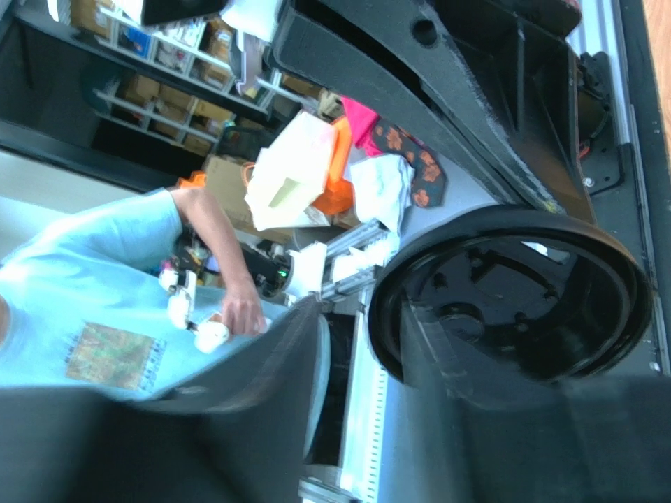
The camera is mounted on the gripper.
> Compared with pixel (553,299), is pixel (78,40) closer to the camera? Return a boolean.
False
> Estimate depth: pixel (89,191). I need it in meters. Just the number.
3.84
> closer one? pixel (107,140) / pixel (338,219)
pixel (338,219)
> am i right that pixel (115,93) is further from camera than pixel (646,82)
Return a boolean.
True
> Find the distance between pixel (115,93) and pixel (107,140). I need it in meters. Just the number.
0.45
